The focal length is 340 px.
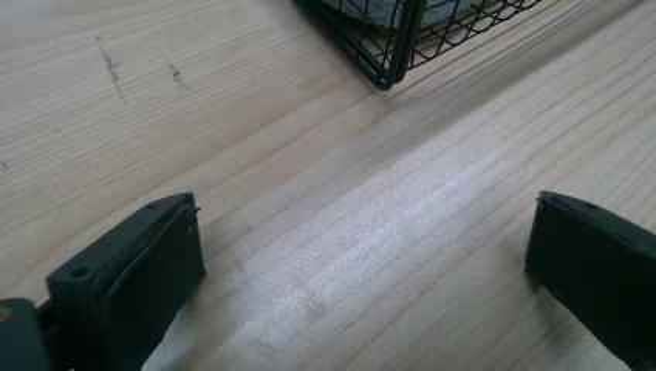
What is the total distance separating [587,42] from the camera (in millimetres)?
136

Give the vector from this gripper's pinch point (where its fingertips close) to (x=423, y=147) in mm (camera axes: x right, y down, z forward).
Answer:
(23, -20, 1)

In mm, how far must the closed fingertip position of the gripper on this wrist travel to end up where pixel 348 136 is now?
25

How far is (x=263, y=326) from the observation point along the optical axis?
89 mm

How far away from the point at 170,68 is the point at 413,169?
0.330 feet

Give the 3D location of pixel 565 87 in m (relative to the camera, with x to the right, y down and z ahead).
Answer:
(0.089, -0.037, 0.126)

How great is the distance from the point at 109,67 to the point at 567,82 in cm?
17.7

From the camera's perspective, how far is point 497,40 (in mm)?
137

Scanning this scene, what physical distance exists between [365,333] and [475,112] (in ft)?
0.278

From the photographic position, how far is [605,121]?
11.9cm

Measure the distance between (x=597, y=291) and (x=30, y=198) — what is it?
6.12 inches

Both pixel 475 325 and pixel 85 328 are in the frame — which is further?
pixel 475 325

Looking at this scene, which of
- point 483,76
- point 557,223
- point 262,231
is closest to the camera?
point 557,223

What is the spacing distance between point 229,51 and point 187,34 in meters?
0.022

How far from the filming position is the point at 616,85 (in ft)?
0.412

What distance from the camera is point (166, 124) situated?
0.390ft

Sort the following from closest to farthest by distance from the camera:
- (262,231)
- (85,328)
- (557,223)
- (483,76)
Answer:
(85,328) → (557,223) → (262,231) → (483,76)

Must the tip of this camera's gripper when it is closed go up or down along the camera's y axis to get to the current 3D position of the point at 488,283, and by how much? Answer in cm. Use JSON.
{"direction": "down", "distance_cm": 2.0}

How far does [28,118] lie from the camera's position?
12.0 centimetres

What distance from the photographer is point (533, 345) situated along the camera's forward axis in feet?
0.284

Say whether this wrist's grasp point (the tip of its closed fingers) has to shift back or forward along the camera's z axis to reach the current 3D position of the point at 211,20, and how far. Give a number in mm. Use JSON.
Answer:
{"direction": "forward", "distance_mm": 30}

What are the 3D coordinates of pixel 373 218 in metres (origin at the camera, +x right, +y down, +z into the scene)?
(0.014, 0.010, 0.103)

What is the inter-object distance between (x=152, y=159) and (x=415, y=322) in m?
0.097

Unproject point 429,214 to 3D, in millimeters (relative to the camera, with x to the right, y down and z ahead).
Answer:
(31, 9, 103)

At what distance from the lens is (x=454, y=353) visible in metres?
0.086

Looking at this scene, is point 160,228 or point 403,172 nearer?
point 160,228
